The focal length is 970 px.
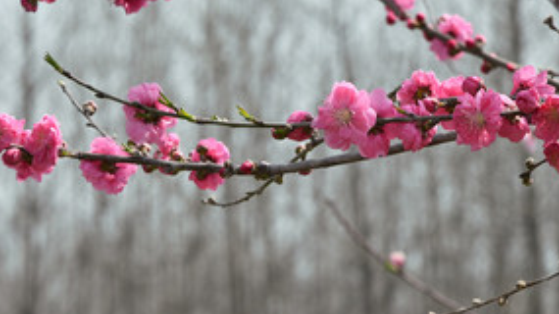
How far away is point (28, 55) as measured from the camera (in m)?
11.6

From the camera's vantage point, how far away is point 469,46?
2.64m

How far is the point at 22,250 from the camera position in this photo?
12.3m

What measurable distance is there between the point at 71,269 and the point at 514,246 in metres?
8.84

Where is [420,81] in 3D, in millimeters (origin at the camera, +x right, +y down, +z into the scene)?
(272, -145, 1919)

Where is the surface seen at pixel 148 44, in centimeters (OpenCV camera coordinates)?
(-178, -152, 1322)

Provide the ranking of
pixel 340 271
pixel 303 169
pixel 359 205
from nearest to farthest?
pixel 303 169, pixel 359 205, pixel 340 271

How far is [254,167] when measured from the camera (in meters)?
1.77

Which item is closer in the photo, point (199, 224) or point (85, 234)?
point (199, 224)

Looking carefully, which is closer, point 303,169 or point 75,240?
point 303,169

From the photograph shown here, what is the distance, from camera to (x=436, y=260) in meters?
15.7

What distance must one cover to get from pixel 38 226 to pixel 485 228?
6948 millimetres

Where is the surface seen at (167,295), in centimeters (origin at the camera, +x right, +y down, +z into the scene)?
(-193, 238, 1660)

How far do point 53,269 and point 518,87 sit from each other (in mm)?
18368

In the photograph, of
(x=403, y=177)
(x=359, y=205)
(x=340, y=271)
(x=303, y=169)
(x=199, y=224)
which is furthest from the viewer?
(x=340, y=271)

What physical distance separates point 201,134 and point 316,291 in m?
4.23

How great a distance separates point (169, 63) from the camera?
1334 cm

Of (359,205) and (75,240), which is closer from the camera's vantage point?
(359,205)

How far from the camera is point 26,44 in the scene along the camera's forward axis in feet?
38.2

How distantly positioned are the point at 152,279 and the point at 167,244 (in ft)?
2.13

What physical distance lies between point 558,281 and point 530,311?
21.8 ft

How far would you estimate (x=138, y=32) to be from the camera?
44.1ft

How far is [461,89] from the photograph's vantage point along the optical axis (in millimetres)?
1832
